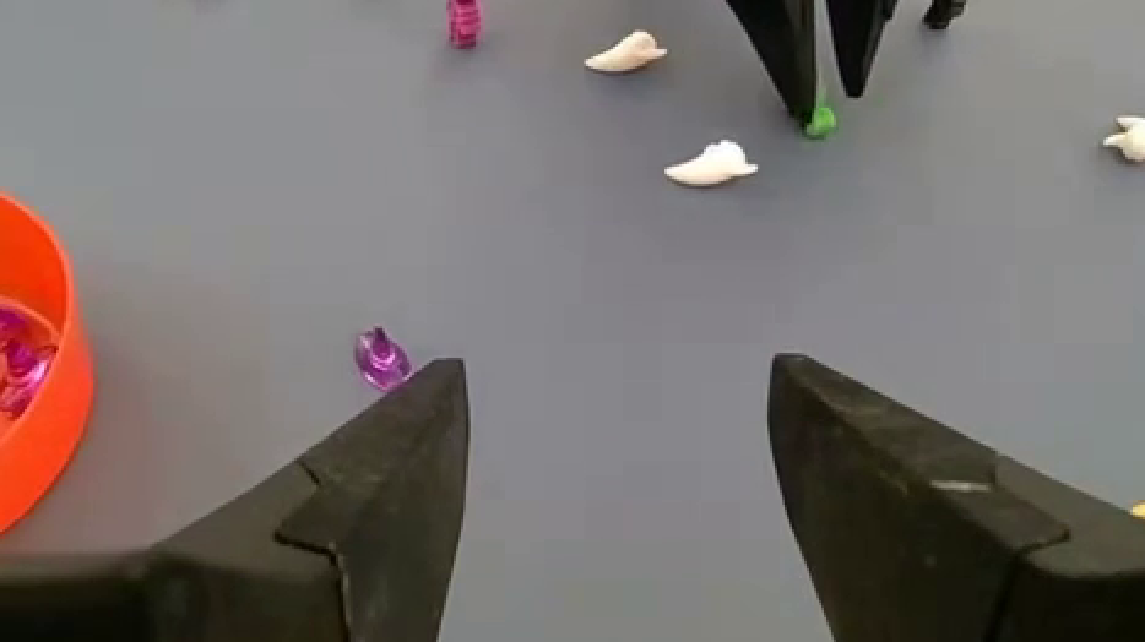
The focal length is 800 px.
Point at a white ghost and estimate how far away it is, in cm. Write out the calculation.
Pixel: (722, 162)
Endpoints: (669, 178), (744, 155)
Span in the image = sqrt((744 - 669)^2 + (178 - 155)^2) = 78 px
Physical span ≈ 3.1 cm
Distance = focal length * physical span / span in the image = 800 * 3.1 / 78 = 31.8 cm
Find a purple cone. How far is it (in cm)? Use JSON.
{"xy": [378, 351], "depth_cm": 25.9}
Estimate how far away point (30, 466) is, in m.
0.21
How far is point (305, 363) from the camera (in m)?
0.26
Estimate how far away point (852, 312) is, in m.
0.29
